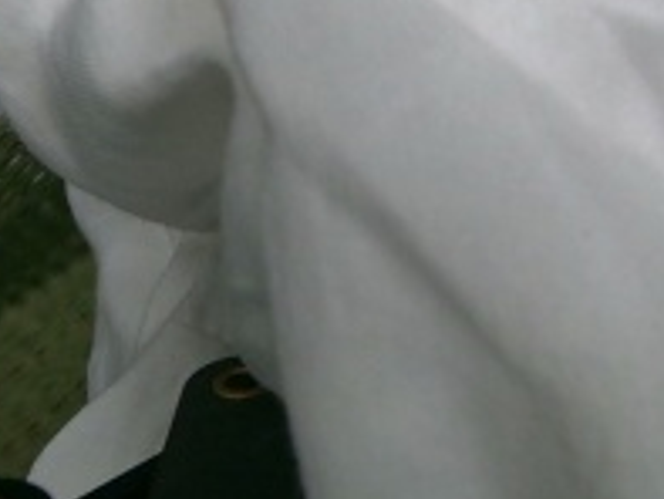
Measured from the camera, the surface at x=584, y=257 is 2.5 inches away.
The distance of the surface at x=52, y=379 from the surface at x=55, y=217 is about 2.9 inches.
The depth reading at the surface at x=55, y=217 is 13.5 inches.
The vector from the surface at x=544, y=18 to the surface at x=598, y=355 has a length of 1.3 inches.
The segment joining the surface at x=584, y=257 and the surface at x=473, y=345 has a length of 0.5 inches.
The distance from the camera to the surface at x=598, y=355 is 2.4 inches.
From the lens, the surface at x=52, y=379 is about 12.8 inches away.
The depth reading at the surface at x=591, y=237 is 2.5 inches.
